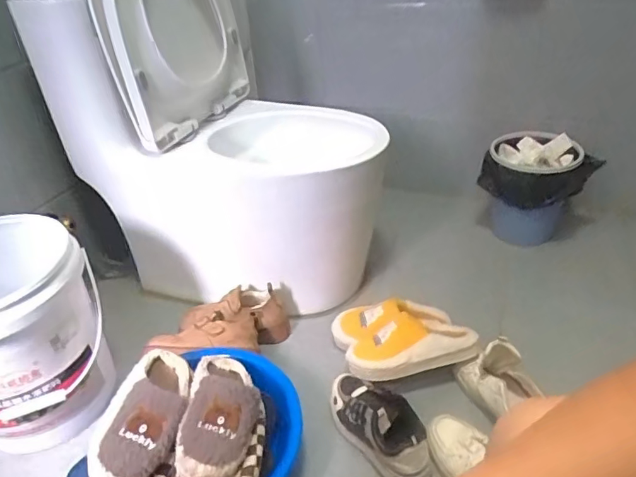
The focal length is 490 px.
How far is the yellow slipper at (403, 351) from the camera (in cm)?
94.9
